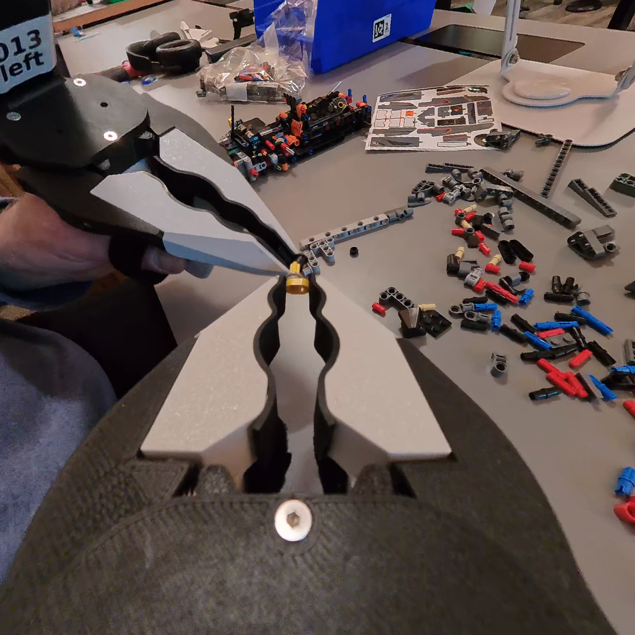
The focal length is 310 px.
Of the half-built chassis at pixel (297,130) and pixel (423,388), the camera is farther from the half-built chassis at pixel (297,130).
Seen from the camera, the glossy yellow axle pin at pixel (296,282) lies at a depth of 0.142 metres.
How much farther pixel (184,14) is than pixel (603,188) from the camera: 0.801 metres.
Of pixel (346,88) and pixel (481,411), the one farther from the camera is pixel (346,88).
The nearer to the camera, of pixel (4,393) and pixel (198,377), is pixel (198,377).
